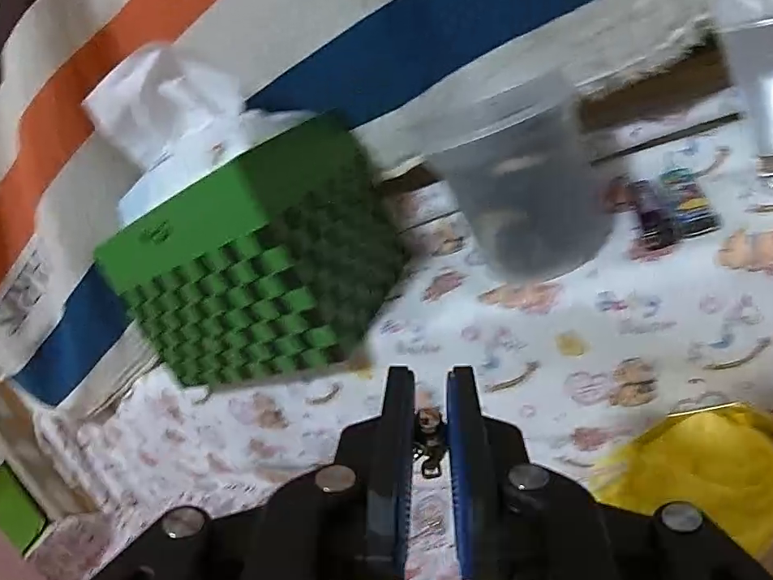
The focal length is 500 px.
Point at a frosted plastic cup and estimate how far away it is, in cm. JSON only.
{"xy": [511, 152], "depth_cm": 24.5}
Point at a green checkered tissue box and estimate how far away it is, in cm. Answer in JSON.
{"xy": [263, 270], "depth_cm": 27.0}
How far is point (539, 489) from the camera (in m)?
0.075
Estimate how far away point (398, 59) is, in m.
0.323
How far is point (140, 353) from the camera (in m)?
0.419
